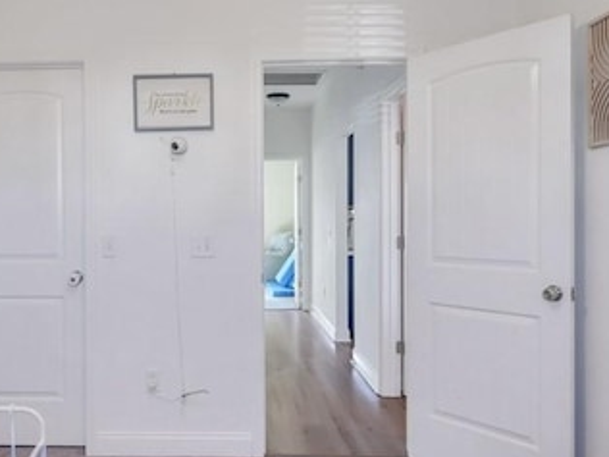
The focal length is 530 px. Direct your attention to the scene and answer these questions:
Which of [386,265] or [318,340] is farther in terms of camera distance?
[318,340]

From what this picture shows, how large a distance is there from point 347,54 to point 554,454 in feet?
6.54

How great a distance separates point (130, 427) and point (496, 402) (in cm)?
175

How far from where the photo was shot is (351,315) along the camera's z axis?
5.19 m

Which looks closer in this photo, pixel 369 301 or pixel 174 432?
pixel 174 432

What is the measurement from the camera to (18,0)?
8.20ft

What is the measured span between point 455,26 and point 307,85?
3064 millimetres

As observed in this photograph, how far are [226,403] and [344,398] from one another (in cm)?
121

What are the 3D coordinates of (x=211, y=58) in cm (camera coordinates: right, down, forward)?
(-49, -86, 263)

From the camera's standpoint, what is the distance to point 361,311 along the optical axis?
4383 millimetres

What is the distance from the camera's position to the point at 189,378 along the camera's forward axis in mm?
2654

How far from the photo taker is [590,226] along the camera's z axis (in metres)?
2.36

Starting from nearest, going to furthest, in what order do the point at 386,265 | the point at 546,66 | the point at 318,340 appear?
1. the point at 546,66
2. the point at 386,265
3. the point at 318,340

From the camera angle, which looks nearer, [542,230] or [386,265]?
[542,230]

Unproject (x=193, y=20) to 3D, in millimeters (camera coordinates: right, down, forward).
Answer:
(-577, -1060, 2614)

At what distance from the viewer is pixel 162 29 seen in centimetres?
259

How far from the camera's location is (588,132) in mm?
2347

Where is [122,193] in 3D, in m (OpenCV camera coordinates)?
(-0.95, -0.18, 2.60)

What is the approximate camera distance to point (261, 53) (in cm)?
266

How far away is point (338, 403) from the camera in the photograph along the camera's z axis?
3.55m

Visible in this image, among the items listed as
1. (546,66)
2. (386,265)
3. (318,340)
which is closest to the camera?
(546,66)

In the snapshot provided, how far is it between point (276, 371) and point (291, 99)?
3.46m

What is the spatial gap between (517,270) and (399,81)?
5.32ft
